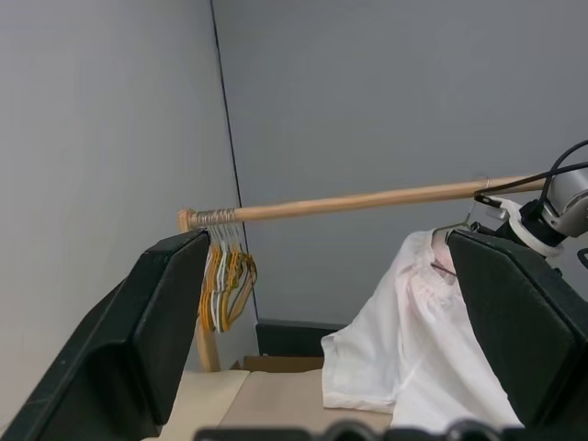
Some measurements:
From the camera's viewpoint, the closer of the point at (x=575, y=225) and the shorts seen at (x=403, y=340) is the point at (x=575, y=225).
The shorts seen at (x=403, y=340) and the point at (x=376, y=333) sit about 0.065 metres from each other.
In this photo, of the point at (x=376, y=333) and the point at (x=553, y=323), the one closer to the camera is the point at (x=553, y=323).
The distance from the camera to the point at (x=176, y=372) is 0.080 metres.
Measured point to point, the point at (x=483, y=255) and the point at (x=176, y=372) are 0.078 metres apart.
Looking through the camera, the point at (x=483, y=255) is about 0.088 metres away.
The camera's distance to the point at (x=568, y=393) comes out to 0.063 metres.
